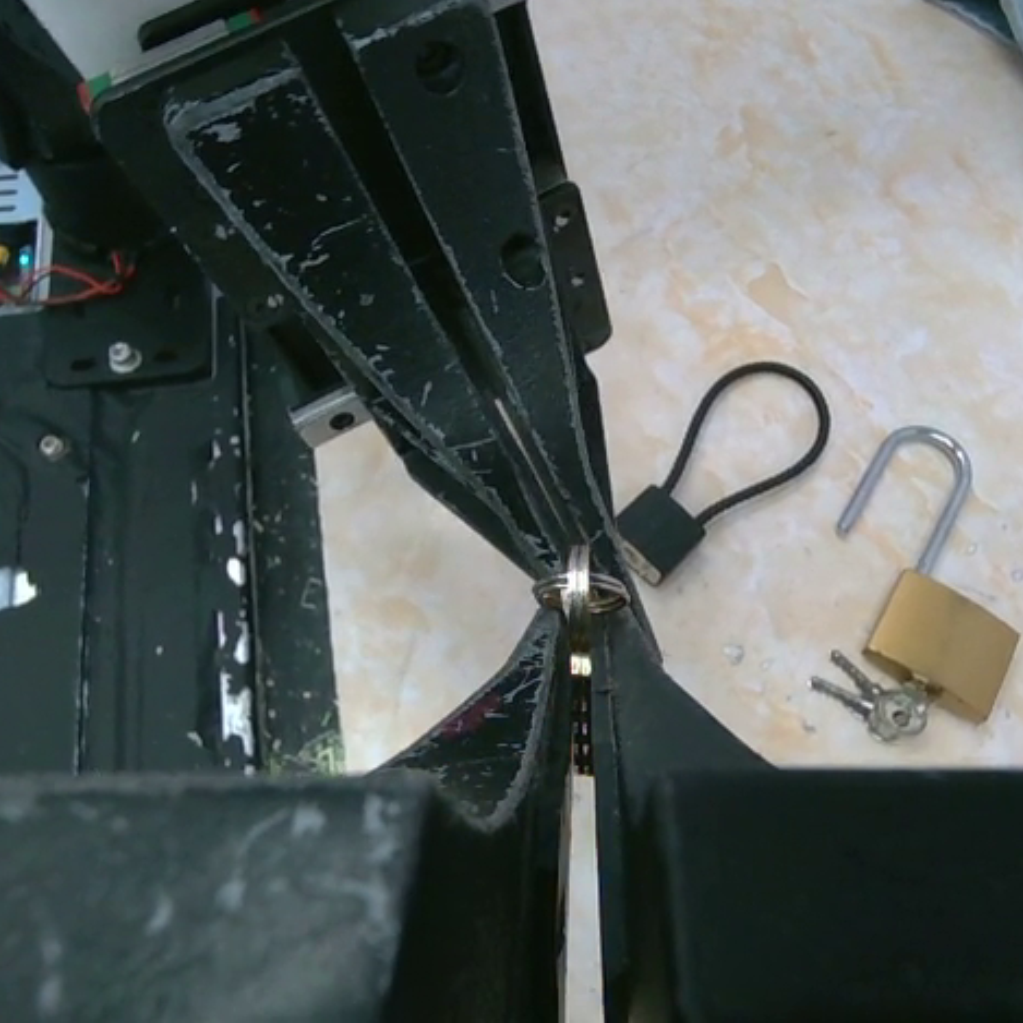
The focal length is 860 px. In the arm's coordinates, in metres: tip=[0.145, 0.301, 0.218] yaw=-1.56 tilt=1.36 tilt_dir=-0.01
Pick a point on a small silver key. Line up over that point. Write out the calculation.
Small silver key: pixel (891, 712)
Where the gripper would land: (536, 805)
Error right in the picture ≈ 0.143 m
Error up in the picture ≈ 0.038 m
Picture right, in the arm's axes = (cos(yaw), sin(yaw)) = (cos(-1.56), sin(-1.56)) = (0.011, -1.000)
Picture up, in the arm's axes = (-sin(yaw), cos(yaw)) = (1.000, 0.011)
Move = error right * picture right + error up * picture up = 0.143 * (0.011, -1.000) + 0.038 * (1.000, 0.011) = (0.040, -0.143) m
Target = tip + move = (0.145, 0.301) + (0.040, -0.143) = (0.185, 0.158) m
Distance to move = sqrt(0.040^2 + (-0.143)^2) = 0.148 m
Already lined up (within 0.02 m)? 0.148 >= 0.02, so no
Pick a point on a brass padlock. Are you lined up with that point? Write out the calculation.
Brass padlock: pixel (934, 640)
Where the gripper would land: (536, 805)
Error right in the picture ≈ 0.164 m
Error up in the picture ≈ 0.067 m
Picture right, in the arm's axes = (cos(yaw), sin(yaw)) = (cos(-1.56), sin(-1.56)) = (0.011, -1.000)
Picture up, in the arm's axes = (-sin(yaw), cos(yaw)) = (1.000, 0.011)
Move = error right * picture right + error up * picture up = 0.164 * (0.011, -1.000) + 0.067 * (1.000, 0.011) = (0.069, -0.163) m
Target = tip + move = (0.145, 0.301) + (0.069, -0.163) = (0.214, 0.138) m
Distance to move = sqrt(0.069^2 + (-0.163)^2) = 0.177 m
Lined up (within 0.02 m)? 0.177 >= 0.02, so no
